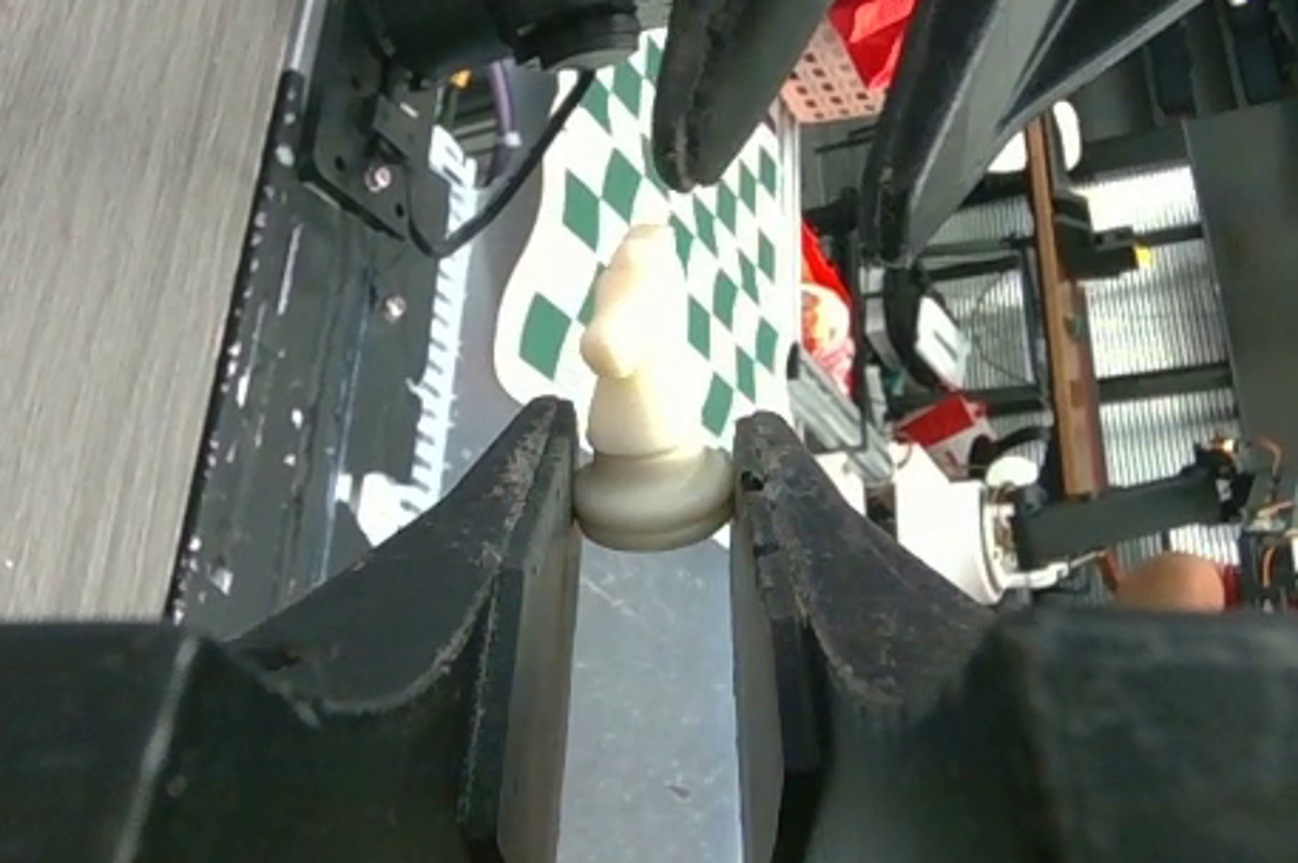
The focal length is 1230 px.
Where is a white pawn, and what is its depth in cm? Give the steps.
Position in the image: (651, 486)
Edges: (653, 225), (653, 549)
Apparent size = 549 - 225 = 324 px
Actual size: about 3.3 cm
Depth = focal length * actual size / apparent size = 1230 * 3.3 / 324 = 12.5 cm
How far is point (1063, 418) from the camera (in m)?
2.748
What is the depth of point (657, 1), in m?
0.480
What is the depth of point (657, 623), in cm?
68.7
